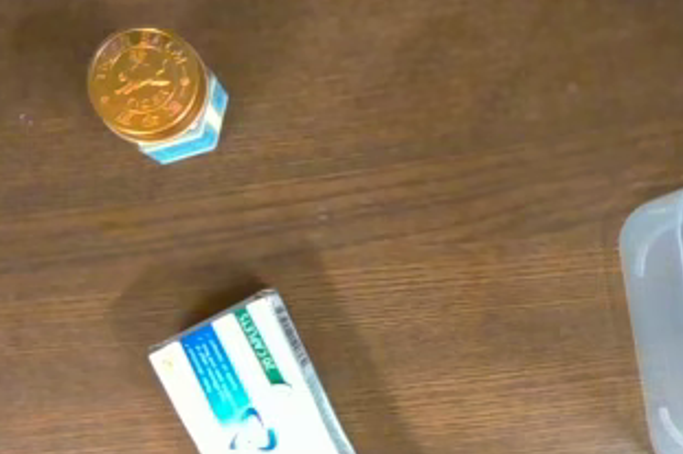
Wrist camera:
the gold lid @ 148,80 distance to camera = 24.3 centimetres
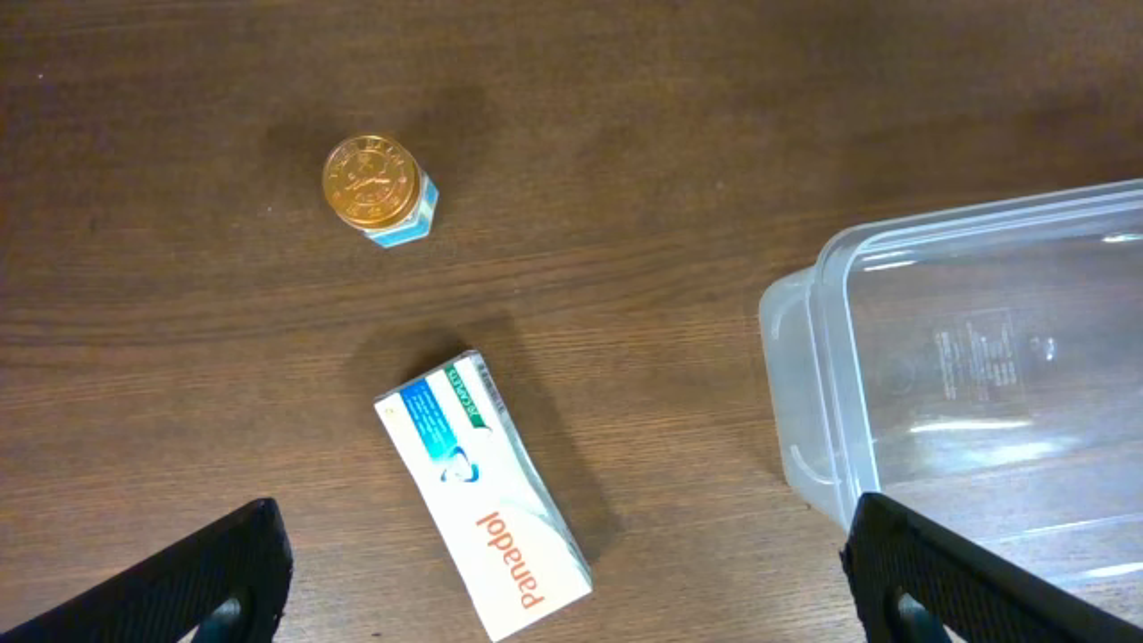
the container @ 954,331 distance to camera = 29.8 centimetres
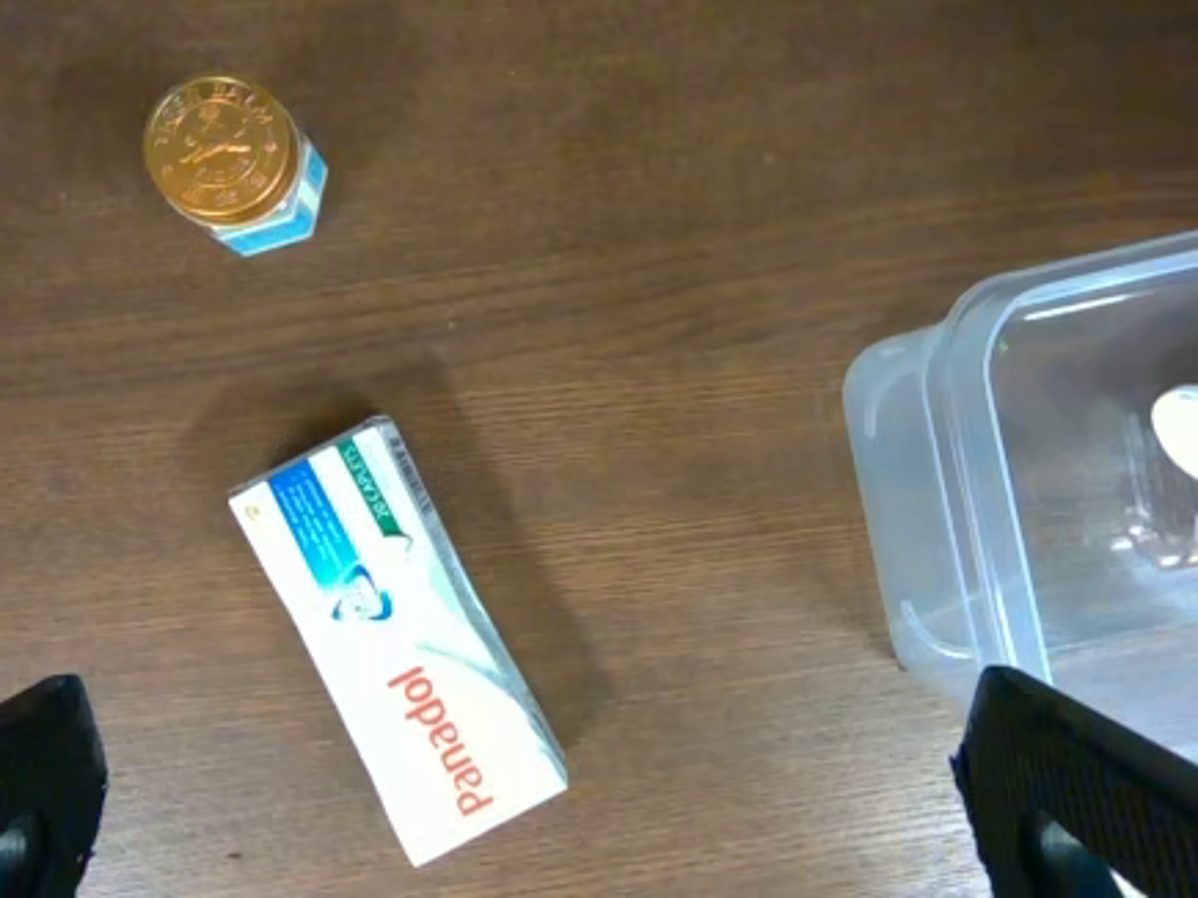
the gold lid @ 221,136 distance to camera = 23.6 centimetres
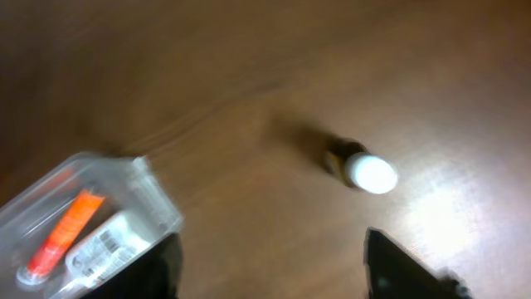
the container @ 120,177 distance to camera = 26.4 centimetres
